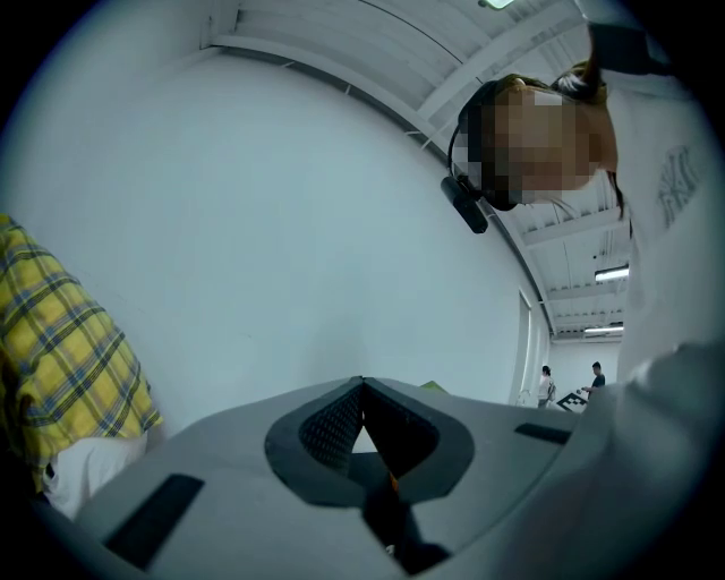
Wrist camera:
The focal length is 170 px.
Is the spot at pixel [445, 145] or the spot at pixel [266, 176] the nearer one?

The spot at pixel [266, 176]

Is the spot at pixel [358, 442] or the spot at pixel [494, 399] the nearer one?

The spot at pixel [358, 442]

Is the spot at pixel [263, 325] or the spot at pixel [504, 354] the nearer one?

The spot at pixel [263, 325]

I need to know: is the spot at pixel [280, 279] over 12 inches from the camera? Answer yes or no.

Yes

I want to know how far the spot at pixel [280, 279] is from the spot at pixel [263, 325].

~6.5 inches

